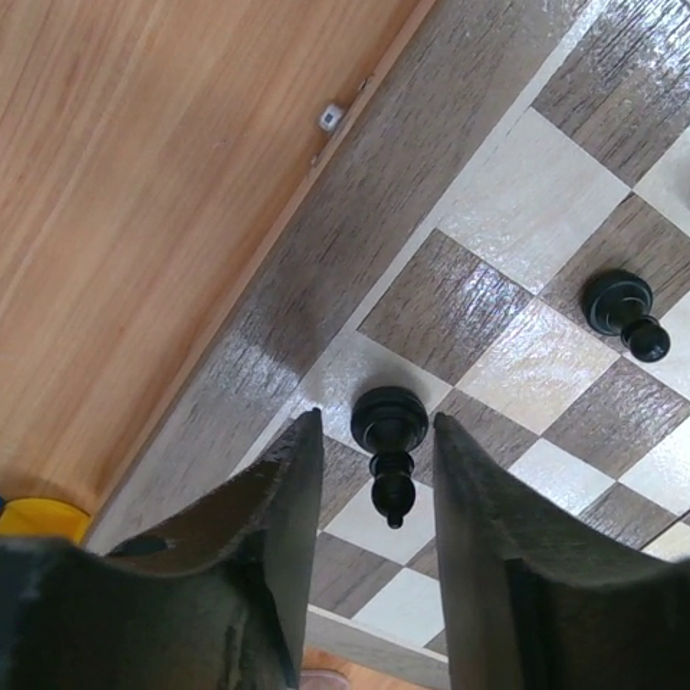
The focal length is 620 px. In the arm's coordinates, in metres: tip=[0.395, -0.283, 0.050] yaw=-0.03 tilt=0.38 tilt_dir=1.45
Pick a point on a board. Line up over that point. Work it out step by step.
Board: pixel (626, 130)
Going straight down, the gripper lands at: (377, 415)
Offset right in the picture ≈ 0.050 m
Offset up in the picture ≈ 0.067 m
Picture right, in the arm's axes = (cos(yaw), sin(yaw)) = (cos(-0.03), sin(-0.03)) = (1.000, -0.030)
Picture up, in the arm's axes = (-sin(yaw), cos(yaw)) = (0.030, 1.000)
Move = offset right × picture right + offset up × picture up = 0.050 × (1.000, -0.030) + 0.067 × (0.030, 1.000) = (0.052, 0.066) m
Target = tip + move = (0.395, -0.283) + (0.052, 0.066) = (0.447, -0.217) m
Length of the move = √(0.052² + 0.066²) = 0.084 m
Lined up already (within 0.02 m)? 0.084 ≥ 0.02, so no
